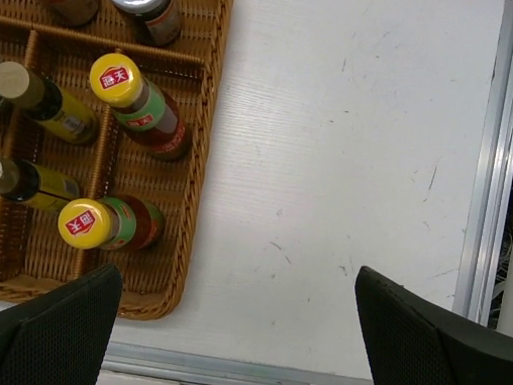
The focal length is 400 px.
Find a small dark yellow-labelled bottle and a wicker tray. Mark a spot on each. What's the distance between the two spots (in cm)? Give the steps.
Small dark yellow-labelled bottle: pixel (43, 100), depth: about 31.9 cm
Wicker tray: pixel (1, 250), depth: about 39.8 cm
Gap across the image: about 15.2 cm
Depth gap = 39.8 - 31.9 = 7.9 cm
Total distance = sqrt(gap across the image^2 + depth gap^2) = sqrt(15.2^2 + 7.9^2) = 17.1 cm
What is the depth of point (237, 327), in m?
0.47
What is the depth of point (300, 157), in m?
0.47
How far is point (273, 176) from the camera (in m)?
0.47
